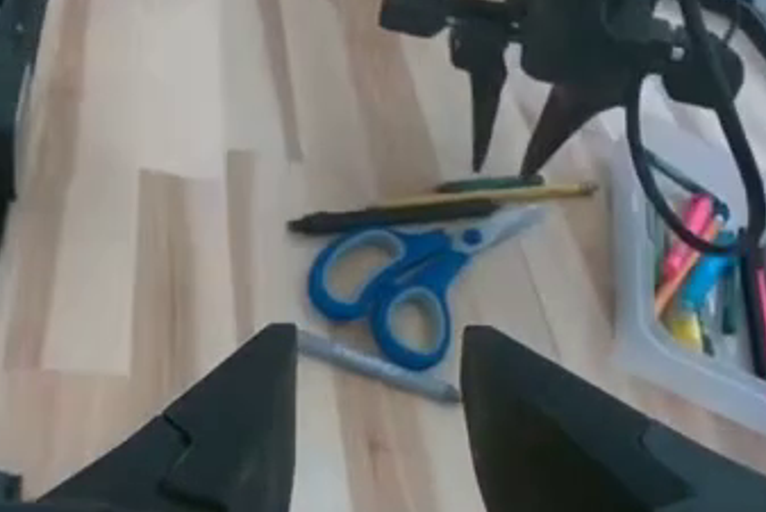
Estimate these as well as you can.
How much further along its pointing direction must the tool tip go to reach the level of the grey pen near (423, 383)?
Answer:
Estimated 7.5 in.
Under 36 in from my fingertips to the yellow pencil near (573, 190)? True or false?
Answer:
True.
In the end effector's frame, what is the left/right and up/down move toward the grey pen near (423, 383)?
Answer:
Adjust 1.6 in right and 5.0 in down.
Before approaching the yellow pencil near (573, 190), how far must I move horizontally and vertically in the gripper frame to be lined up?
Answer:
The gripper should go 6.3 in right and 3.6 in down.
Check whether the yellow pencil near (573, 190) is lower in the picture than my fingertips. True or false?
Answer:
False.
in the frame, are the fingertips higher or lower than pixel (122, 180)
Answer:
The fingertips are lower in the frame.
